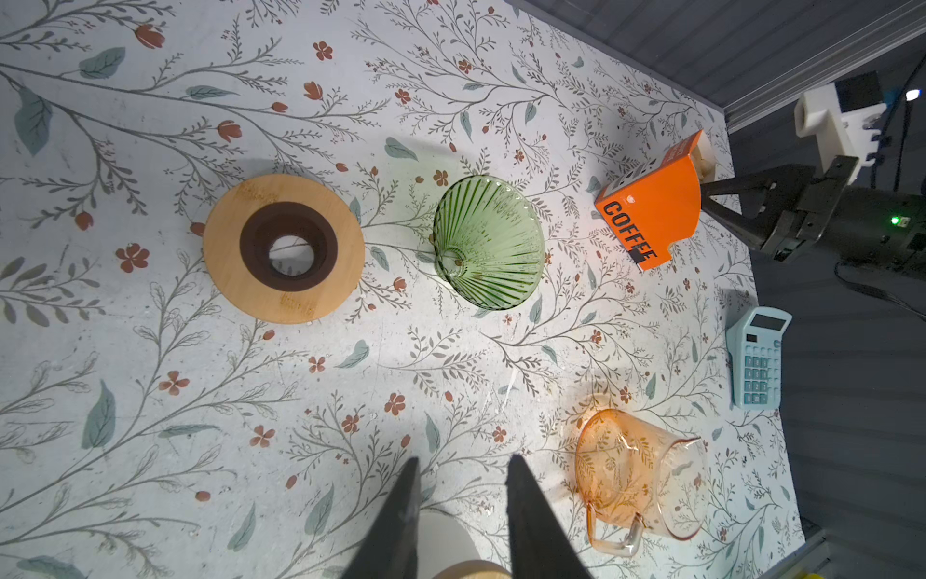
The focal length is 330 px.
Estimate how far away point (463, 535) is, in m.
0.26
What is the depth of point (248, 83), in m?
0.26
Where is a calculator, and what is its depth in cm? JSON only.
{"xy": [754, 338], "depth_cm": 49.7}
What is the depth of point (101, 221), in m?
0.20
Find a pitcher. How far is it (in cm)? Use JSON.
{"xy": [641, 471], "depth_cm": 30.6}
